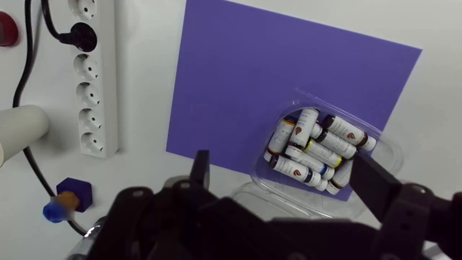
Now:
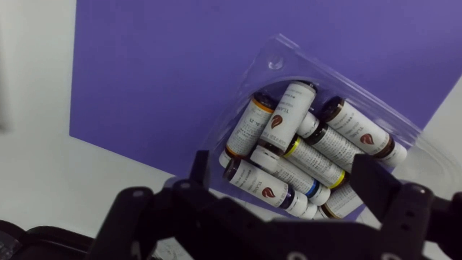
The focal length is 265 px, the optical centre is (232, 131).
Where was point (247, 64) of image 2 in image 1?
[277, 99]
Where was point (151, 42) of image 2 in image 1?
[220, 92]
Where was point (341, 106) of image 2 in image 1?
[334, 118]
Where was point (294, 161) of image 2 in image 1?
[310, 153]
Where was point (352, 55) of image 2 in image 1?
[337, 89]
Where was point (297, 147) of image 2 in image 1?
[311, 144]
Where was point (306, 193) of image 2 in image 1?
[320, 172]
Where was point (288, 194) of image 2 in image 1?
[308, 173]
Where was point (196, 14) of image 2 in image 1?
[246, 75]
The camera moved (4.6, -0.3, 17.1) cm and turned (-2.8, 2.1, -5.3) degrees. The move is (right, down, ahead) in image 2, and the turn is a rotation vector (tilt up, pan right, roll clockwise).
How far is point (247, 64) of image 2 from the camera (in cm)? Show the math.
In image 1: (277, 99)
Lens distortion: small
Without the rotation = (277, 99) rotated by (2.8, -2.1, 5.3) degrees = (271, 90)
Parallax in y = 90 - 64 = 26 px
Pixels from centre = 90 - 131 = -41 px
Depth = (focal length * move down - pixels from centre * move ahead) / parallax = (265 * (-0.3) - (-41) * 17.1) / 26 = (-79.5 - (-701.1)) / 26 = 621.6 / 26 = 23.9 cm
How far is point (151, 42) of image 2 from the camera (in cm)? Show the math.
In image 1: (220, 92)
Lens distortion: small
Without the rotation = (220, 92) rotated by (2.8, -2.1, 5.3) degrees = (214, 77)
Parallax in x = 214 - 151 = 63 px
Pixels from centre = 214 - 232 = -18 px
Depth = (focal length * move right - pixels from centre * move ahead) / parallax = (265 * 4.6 - (-18) * 17.1) / 63 = (1219 - (-307.8)) / 63 = 1526.8 / 63 = 24.2 cm
